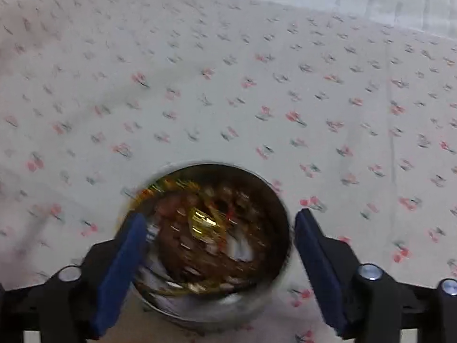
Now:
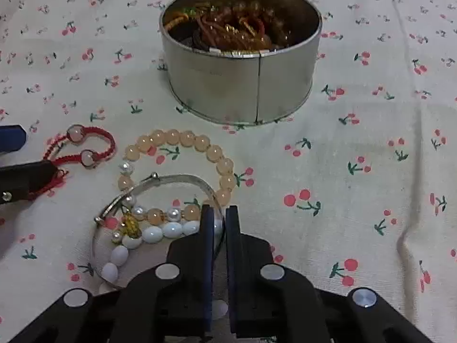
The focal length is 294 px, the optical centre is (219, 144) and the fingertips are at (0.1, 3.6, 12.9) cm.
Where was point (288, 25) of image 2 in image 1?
[262, 214]
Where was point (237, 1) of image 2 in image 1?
[206, 184]
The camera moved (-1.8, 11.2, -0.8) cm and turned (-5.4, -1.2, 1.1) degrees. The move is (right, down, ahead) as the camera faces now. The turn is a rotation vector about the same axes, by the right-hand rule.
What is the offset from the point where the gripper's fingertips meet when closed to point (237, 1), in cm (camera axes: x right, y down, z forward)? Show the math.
Match in image 1: (206, 184)
Lens distortion: too large to triangulate
Depth by eye: about 19.7 cm
Right of the camera: about 1.3 cm
Down from the camera: about -10.5 cm
Offset = (right, down, depth) - fingertips = (1.3, -10.5, 19.7) - (0.1, 3.6, 12.9) = (1.2, -14.1, 6.8) cm
Is that point where the fingertips would close? no
